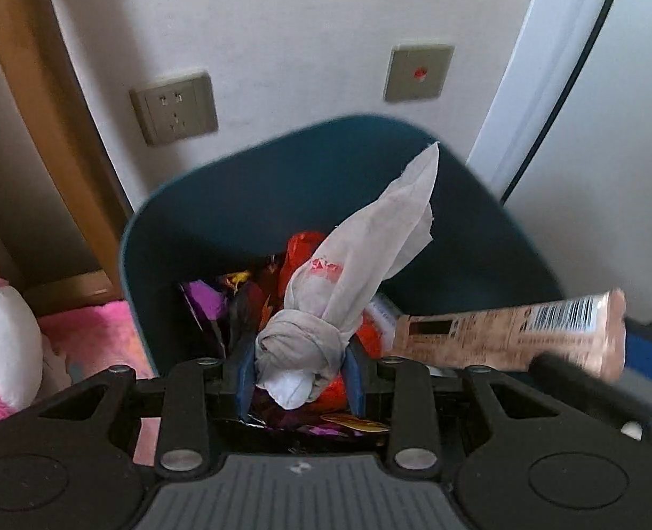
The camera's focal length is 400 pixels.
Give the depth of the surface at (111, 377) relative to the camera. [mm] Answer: Around 82 millimetres.
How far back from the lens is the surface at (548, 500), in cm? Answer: Around 4.7 centimetres.
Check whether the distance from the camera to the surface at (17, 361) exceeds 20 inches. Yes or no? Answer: No.
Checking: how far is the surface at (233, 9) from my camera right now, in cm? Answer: Around 29.9 centimetres.
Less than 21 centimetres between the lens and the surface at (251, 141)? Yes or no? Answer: No.
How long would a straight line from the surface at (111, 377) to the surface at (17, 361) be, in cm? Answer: Around 34.8 centimetres.
